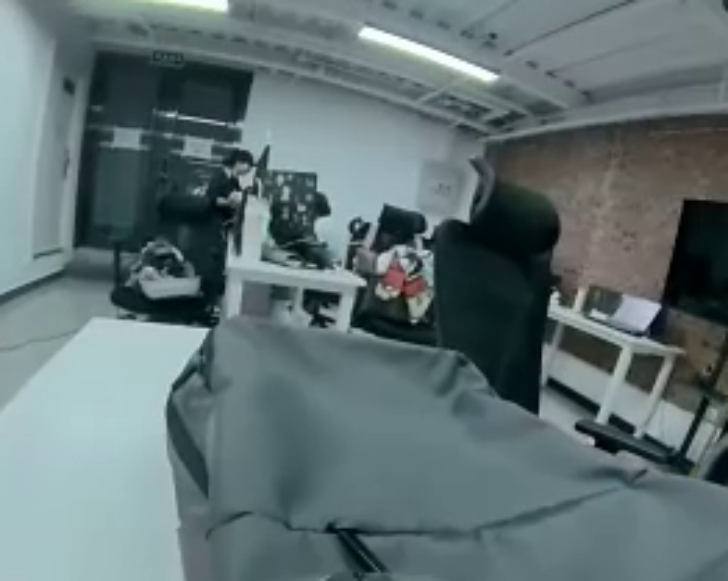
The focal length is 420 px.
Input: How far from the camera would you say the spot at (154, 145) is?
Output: Around 4.63 m.
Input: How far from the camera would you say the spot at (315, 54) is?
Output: Around 4.41 m.
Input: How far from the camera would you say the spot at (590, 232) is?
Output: Around 3.69 m.
